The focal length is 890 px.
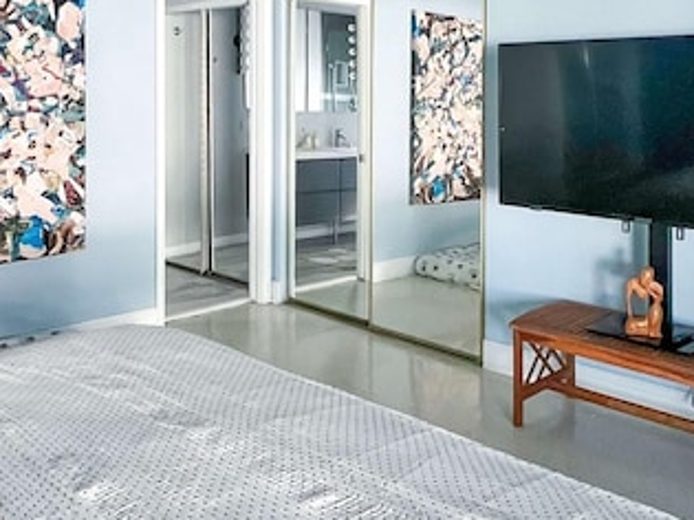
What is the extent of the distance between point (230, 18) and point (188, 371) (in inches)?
191

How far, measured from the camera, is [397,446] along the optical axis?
78.3 inches

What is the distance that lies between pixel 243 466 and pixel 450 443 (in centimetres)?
48

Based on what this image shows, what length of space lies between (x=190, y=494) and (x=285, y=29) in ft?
14.7

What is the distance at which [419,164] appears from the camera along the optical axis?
5.06 m

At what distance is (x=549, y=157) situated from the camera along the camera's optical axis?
403 centimetres

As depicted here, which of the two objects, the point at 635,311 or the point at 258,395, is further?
the point at 635,311

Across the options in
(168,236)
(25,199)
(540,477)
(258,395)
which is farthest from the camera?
(168,236)

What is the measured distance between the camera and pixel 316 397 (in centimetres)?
232

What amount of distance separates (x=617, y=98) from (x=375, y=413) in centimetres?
213

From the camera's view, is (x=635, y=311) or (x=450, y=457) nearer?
(x=450, y=457)

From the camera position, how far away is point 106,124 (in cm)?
485

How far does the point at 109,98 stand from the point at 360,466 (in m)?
3.52

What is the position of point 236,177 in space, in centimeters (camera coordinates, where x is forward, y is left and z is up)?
(734, 92, 69)

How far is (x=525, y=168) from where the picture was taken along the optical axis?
13.5 feet

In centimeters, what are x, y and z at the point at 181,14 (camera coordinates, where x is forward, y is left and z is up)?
(712, 134, 198)

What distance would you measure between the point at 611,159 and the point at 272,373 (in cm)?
197

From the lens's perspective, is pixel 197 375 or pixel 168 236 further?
pixel 168 236

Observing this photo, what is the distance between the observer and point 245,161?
7366 mm

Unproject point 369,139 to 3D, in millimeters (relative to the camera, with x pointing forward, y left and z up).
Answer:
(5378, -124, 721)

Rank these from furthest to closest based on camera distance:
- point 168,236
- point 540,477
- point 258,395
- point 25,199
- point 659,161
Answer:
point 168,236 > point 25,199 > point 659,161 > point 258,395 > point 540,477

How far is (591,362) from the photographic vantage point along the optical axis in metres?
4.28

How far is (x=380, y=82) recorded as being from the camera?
526 centimetres
